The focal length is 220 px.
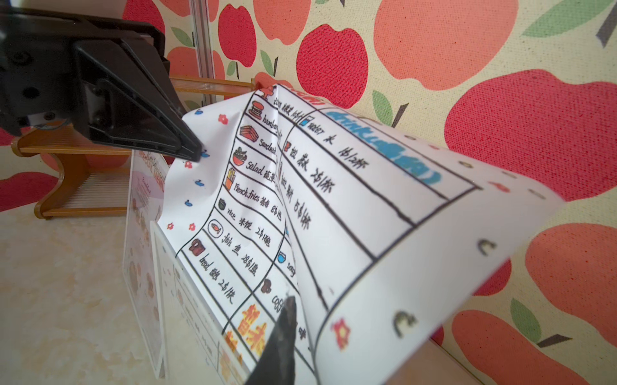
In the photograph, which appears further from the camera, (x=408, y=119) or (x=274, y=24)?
(x=274, y=24)

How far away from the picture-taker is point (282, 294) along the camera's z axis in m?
0.156

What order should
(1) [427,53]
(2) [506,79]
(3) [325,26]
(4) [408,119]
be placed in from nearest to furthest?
(2) [506,79] → (1) [427,53] → (4) [408,119] → (3) [325,26]

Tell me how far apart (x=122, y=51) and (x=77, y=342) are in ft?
1.575

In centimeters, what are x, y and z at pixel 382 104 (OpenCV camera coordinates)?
(13.6, -14.4, 40.5)

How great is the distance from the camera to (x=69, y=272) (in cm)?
44.3

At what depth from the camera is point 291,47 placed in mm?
501

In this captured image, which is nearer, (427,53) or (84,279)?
(427,53)

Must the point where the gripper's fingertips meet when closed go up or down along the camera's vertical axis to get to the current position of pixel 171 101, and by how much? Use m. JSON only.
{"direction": "up", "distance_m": 0.102}

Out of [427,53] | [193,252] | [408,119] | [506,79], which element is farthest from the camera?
[408,119]

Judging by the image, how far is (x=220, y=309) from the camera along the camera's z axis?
6.62 inches

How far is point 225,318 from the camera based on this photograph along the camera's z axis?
0.165 m

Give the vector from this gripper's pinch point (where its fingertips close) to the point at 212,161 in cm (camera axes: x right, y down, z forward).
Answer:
(-7.7, -6.9, 7.5)

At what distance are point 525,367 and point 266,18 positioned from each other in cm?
83.2

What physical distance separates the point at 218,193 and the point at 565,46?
1.330 feet

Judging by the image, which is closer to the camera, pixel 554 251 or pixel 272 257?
pixel 272 257

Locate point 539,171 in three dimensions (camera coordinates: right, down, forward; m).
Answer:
(0.310, -0.018, 0.291)

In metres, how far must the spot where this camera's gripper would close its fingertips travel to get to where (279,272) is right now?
0.072

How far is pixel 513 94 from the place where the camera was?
286 millimetres

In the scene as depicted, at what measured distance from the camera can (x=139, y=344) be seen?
36.9 cm

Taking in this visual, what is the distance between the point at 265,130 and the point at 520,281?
1.448 ft

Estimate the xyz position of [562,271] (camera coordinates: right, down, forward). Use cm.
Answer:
(35.5, 11.3, 30.3)

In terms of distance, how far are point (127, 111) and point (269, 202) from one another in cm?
11.0

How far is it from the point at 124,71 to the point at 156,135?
0.039 meters

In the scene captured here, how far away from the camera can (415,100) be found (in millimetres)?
367

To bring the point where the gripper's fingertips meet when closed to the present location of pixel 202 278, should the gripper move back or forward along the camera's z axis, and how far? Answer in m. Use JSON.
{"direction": "forward", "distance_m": 0.085}

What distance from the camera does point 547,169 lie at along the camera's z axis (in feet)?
0.936
